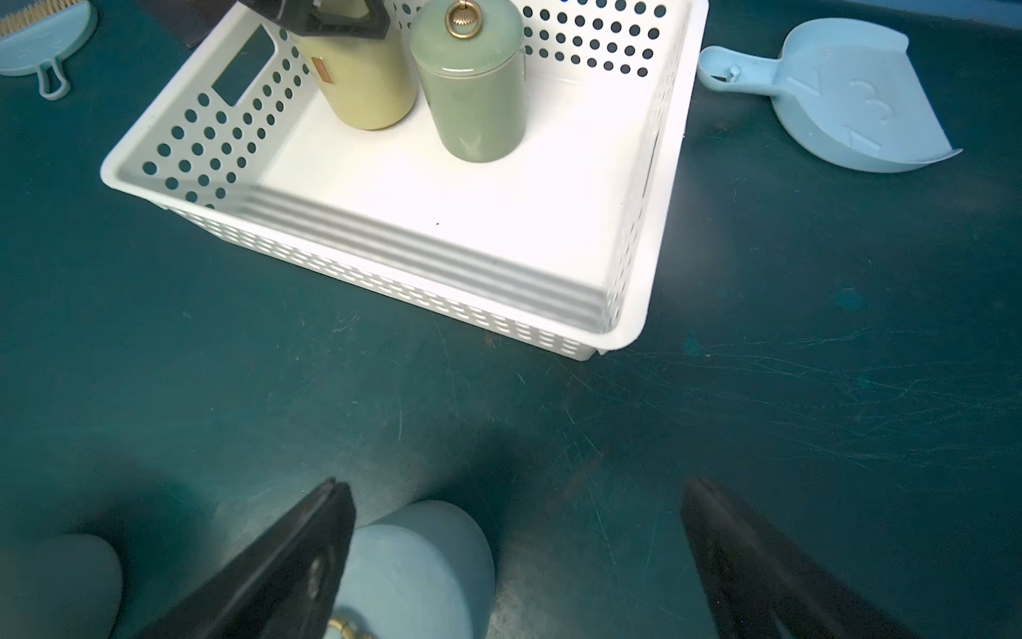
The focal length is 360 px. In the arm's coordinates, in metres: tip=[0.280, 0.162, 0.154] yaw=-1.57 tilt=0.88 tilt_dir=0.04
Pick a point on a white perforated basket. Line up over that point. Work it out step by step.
White perforated basket: pixel (519, 245)
Where the gripper would land: (529, 489)
Offset right in the image ≈ -0.006 m
Offset up in the image ≈ 0.165 m
Image right, in the arm's axes = (cos(yaw), sin(yaw)) = (cos(-1.57), sin(-1.57)) = (0.001, -1.000)
Image up, in the arm's axes = (-sin(yaw), cos(yaw)) = (1.000, 0.001)
Move = offset right * image right + offset up * image up = -0.006 * (0.001, -1.000) + 0.165 * (1.000, 0.001) = (0.165, 0.006) m
New position = tip + move = (0.280, 0.162) + (0.165, 0.006) = (0.445, 0.168) m
Distance to move = sqrt(0.165^2 + 0.006^2) = 0.165 m
Already lined up (within 0.02 m)? 0.165 >= 0.02, so no
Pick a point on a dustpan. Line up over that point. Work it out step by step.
Dustpan: pixel (853, 109)
Where the gripper would land: (529, 489)
Offset right in the image ≈ 0.284 m
Offset up in the image ≈ 0.279 m
Image right, in the arm's axes = (cos(yaw), sin(yaw)) = (cos(-1.57), sin(-1.57)) = (0.001, -1.000)
Image up, in the arm's axes = (-sin(yaw), cos(yaw)) = (1.000, 0.001)
Move = offset right * image right + offset up * image up = 0.284 * (0.001, -1.000) + 0.279 * (1.000, 0.001) = (0.279, -0.284) m
New position = tip + move = (0.280, 0.162) + (0.279, -0.284) = (0.559, -0.122) m
Distance to move = sqrt(0.279^2 + (-0.284)^2) = 0.398 m
Already lined up (within 0.02 m)? 0.398 >= 0.02, so no
